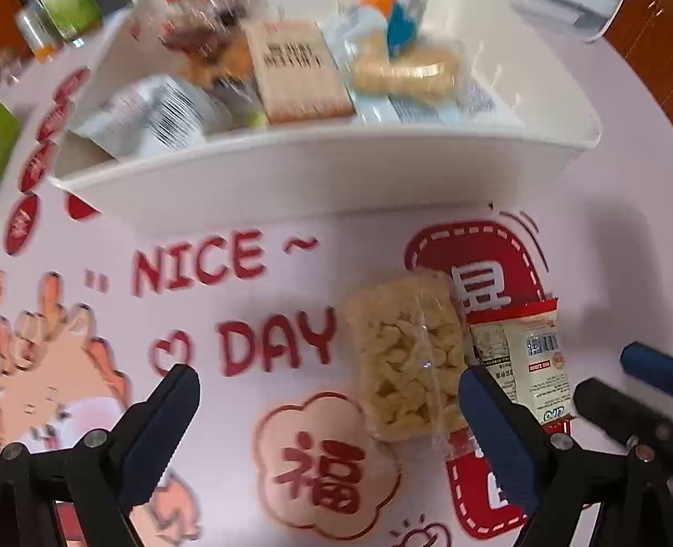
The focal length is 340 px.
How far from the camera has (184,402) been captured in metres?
0.098

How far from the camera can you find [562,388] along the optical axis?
0.546ft

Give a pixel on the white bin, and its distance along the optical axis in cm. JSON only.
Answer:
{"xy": [328, 173], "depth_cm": 16.2}

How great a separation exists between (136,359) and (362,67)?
240mm

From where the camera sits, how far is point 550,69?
0.551 feet

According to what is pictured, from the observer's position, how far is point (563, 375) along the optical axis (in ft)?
0.557

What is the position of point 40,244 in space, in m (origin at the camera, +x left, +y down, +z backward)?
(0.249, -0.025, -0.204)

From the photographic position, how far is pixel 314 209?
0.664 ft

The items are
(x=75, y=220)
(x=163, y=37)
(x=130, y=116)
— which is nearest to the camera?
(x=130, y=116)

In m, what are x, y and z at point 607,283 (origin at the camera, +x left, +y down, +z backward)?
(-0.215, 0.007, -0.205)

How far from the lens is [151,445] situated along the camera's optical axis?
0.240 ft

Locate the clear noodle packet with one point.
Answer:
(405, 355)

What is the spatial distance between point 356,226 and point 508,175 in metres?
0.101

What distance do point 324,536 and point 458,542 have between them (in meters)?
0.084

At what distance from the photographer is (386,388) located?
15.7cm

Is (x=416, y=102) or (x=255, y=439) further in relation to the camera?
(x=416, y=102)

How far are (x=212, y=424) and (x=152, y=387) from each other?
45mm

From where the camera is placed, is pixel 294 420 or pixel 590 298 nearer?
pixel 294 420

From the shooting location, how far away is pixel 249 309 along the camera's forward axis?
194mm
